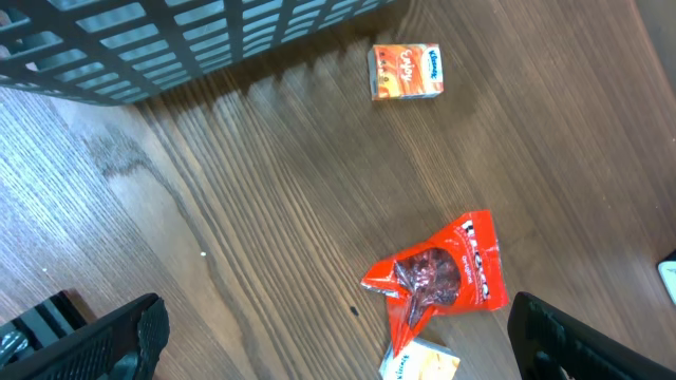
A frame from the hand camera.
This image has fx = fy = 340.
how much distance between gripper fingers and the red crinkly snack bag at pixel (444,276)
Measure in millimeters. 277
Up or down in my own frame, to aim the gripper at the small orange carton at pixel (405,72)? up
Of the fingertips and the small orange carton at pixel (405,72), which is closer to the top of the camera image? the small orange carton at pixel (405,72)
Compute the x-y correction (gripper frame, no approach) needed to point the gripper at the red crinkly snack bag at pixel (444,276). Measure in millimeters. 107 right; 156 down
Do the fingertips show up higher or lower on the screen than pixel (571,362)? higher
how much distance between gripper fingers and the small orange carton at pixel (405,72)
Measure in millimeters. 307
